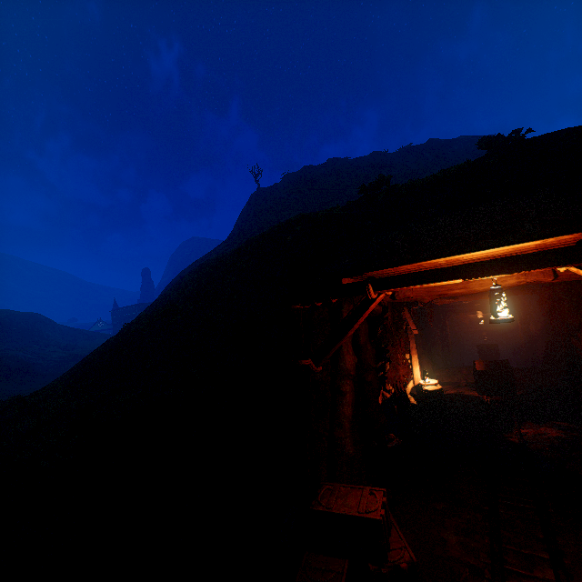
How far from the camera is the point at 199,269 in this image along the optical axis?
1733cm

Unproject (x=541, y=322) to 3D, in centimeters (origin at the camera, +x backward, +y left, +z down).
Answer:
(-1462, -1259, 158)

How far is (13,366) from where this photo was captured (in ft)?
107

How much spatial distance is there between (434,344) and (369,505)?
1659 centimetres

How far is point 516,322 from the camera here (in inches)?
720

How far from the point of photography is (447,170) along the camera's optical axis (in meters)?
9.17

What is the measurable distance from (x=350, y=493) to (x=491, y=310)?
3.52 m

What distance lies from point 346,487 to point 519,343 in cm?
2207

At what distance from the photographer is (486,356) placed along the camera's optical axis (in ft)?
53.7

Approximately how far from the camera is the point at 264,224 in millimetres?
33750

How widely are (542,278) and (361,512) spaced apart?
453 centimetres

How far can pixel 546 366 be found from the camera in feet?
39.5

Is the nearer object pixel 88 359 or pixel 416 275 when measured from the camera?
pixel 416 275

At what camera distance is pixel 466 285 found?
5.37 metres

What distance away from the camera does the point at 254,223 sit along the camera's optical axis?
3684 centimetres

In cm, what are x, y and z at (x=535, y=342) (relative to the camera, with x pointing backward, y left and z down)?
(-1530, -1284, 270)

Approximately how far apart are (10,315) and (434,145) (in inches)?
2905

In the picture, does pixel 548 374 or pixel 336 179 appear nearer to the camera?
pixel 548 374

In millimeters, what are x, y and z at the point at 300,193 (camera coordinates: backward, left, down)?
(-35156, -1154, -11810)

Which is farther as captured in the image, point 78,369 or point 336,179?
point 336,179

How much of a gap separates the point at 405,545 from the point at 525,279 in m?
4.55

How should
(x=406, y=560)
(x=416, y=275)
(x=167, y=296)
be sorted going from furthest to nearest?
(x=167, y=296)
(x=406, y=560)
(x=416, y=275)

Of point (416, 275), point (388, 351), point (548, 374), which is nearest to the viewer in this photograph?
point (416, 275)
